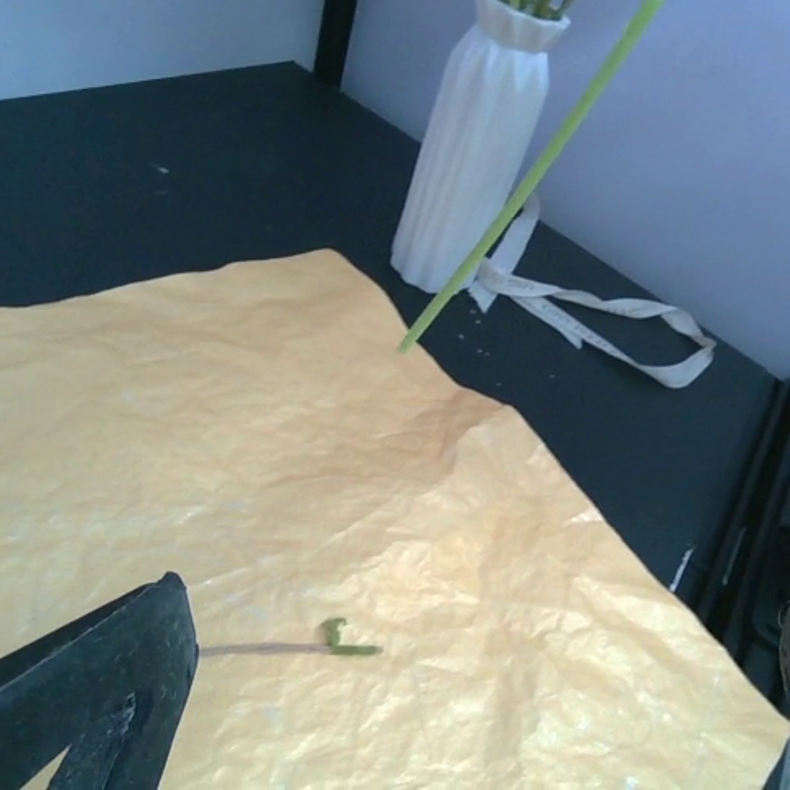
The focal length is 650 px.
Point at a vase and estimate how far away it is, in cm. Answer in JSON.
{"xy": [496, 74], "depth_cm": 45.5}
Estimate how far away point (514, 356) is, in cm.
56.8
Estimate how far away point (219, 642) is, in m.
0.327
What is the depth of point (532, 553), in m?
0.423
